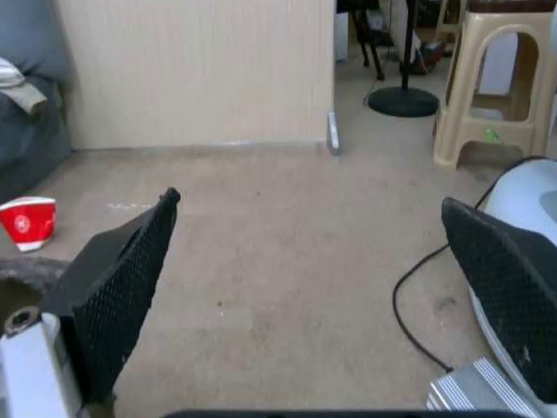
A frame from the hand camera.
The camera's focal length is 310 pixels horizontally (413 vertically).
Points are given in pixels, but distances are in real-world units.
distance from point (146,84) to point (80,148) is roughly 40.2 centimeters
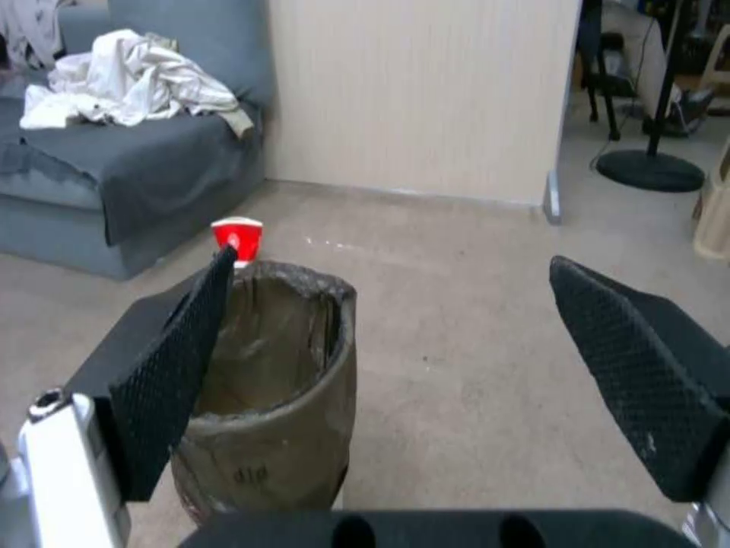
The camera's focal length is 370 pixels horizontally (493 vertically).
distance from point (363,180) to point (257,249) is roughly 58.4 centimeters
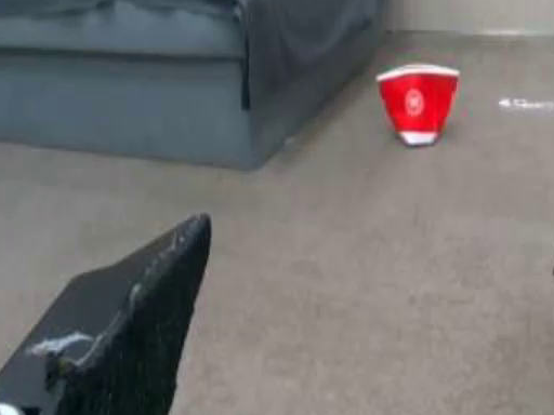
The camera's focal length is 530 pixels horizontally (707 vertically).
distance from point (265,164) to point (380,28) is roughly 61.0 centimeters
